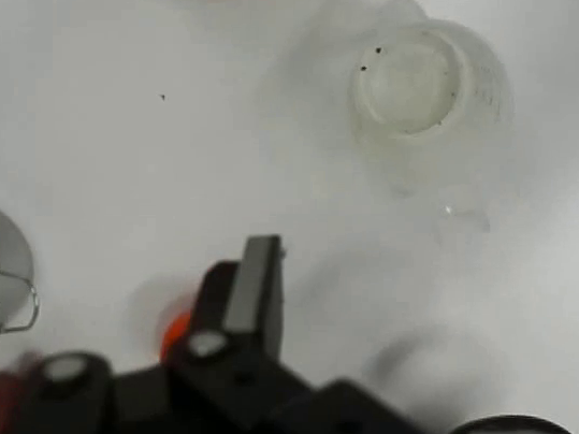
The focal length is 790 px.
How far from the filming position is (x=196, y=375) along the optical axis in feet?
0.364

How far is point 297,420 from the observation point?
9.4cm

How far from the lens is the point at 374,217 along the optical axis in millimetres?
485

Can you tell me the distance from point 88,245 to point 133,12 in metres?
0.148

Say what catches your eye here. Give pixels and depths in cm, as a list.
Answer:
- jug (431, 86): 45.8 cm

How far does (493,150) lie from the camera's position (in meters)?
0.466

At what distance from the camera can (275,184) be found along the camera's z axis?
48.4 cm

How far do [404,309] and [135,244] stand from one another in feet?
0.571

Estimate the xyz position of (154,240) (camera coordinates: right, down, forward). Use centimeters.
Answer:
(-8.4, 1.4, 50.0)

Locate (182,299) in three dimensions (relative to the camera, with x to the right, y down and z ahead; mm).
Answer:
(-67, 52, 511)

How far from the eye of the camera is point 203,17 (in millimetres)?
457

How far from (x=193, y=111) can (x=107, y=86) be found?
0.172 feet

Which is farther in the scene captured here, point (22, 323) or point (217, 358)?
point (22, 323)

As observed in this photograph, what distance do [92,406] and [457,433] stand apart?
1.446 feet

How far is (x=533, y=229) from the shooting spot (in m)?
0.479

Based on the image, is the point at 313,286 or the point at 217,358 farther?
the point at 313,286

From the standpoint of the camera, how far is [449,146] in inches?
18.42
